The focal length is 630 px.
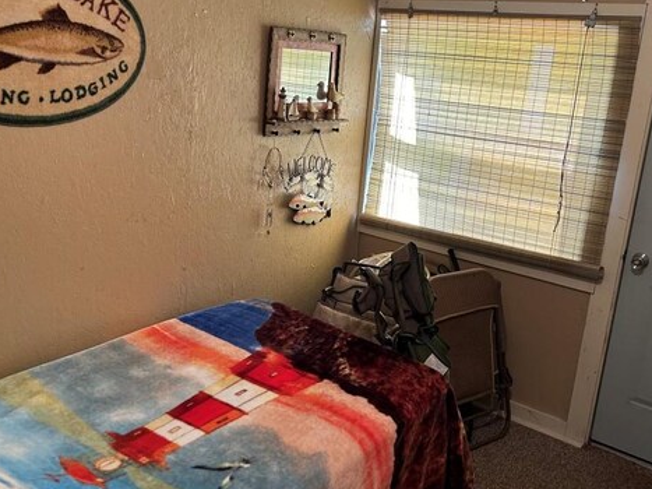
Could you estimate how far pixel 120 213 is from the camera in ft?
7.50

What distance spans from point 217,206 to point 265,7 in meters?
0.86

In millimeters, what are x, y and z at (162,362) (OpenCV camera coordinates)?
(-557, 401, 2165)

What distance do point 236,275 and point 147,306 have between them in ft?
1.57

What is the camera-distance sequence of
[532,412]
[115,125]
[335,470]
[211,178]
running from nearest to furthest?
[335,470], [115,125], [211,178], [532,412]

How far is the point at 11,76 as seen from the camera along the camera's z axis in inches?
73.4

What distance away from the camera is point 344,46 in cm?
305

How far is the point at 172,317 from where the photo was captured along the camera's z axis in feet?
8.57

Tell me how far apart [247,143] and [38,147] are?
93 centimetres

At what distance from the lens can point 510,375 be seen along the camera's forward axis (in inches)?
123

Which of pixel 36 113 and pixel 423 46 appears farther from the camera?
pixel 423 46

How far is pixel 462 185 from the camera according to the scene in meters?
3.14

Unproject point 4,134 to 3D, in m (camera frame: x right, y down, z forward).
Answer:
(-0.97, -0.33, 1.90)

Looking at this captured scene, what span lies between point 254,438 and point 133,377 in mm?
511

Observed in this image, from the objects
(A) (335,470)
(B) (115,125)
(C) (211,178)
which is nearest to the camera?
(A) (335,470)

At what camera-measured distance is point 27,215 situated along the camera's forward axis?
6.60 feet

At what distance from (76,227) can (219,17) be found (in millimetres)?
982

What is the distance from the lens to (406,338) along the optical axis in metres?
2.41

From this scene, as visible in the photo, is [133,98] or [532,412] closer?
[133,98]

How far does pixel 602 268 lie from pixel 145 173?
1972mm

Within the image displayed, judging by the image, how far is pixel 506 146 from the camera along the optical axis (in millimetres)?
2987

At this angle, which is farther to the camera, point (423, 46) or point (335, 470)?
point (423, 46)

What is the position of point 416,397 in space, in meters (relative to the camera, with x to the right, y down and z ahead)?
(0.30, 0.51, 2.13)
